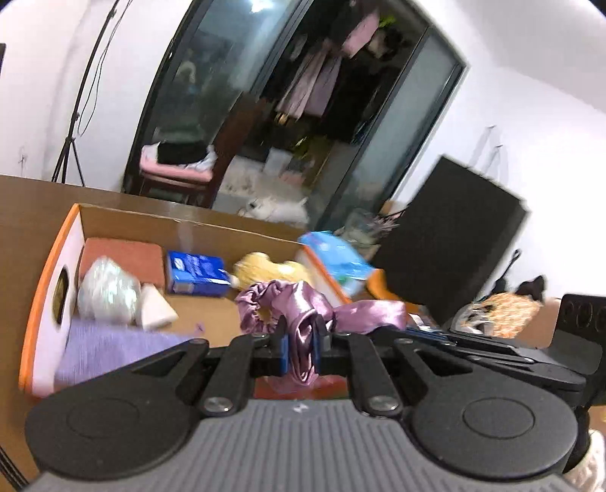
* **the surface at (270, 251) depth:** 0.4 m.
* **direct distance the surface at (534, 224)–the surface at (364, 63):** 2.5 m.
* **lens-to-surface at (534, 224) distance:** 1.8 m.
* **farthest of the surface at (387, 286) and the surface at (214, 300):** The surface at (387, 286).
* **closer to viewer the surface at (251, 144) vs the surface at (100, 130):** The surface at (100, 130).
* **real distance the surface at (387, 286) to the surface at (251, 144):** 3.2 m.
